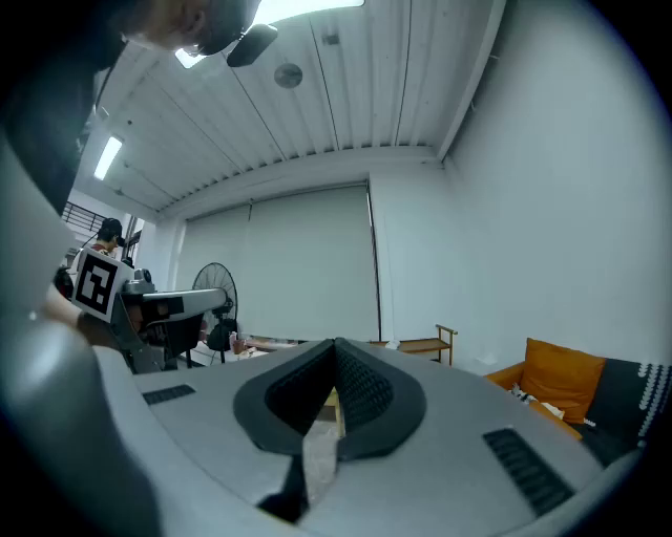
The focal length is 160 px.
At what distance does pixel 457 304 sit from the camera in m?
1.37

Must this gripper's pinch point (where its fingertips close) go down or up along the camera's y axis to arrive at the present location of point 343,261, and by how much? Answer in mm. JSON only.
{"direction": "up", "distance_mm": 95}

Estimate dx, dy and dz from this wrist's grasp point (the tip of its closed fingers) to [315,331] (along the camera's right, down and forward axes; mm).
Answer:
(-237, 713, 1623)

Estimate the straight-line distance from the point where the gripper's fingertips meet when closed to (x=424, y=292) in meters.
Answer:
1.61

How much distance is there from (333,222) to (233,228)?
60.82 inches

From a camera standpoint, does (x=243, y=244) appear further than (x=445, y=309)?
Yes

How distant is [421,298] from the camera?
1.44 metres

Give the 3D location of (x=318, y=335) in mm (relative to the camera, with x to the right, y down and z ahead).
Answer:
(-208, 800, 1718)

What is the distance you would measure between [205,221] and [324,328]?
8.865ft

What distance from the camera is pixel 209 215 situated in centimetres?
228.0

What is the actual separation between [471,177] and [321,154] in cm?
177.4

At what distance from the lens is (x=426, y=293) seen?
4.715ft

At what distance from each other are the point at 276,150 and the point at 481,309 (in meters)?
3.02

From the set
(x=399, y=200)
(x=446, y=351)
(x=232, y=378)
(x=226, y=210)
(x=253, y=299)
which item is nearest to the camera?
(x=232, y=378)

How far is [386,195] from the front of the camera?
1.66 m

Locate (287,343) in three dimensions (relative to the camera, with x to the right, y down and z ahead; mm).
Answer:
(-615, 971, 1800)

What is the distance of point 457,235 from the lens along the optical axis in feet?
4.85

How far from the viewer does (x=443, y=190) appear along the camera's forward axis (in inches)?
62.26

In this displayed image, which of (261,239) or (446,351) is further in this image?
(261,239)

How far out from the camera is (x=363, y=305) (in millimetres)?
1705

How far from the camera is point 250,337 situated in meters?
1.84

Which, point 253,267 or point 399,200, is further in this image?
point 253,267

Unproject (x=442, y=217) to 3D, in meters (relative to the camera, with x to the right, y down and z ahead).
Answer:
(1.174, -0.531, 1.533)

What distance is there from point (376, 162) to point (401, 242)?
1.06 m

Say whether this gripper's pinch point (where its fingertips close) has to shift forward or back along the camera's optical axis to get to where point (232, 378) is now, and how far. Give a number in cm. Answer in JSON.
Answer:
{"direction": "back", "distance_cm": 5.1}

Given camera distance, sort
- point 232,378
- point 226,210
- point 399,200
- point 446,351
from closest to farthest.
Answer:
point 232,378 → point 446,351 → point 399,200 → point 226,210

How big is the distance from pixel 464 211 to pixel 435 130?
103.8 cm
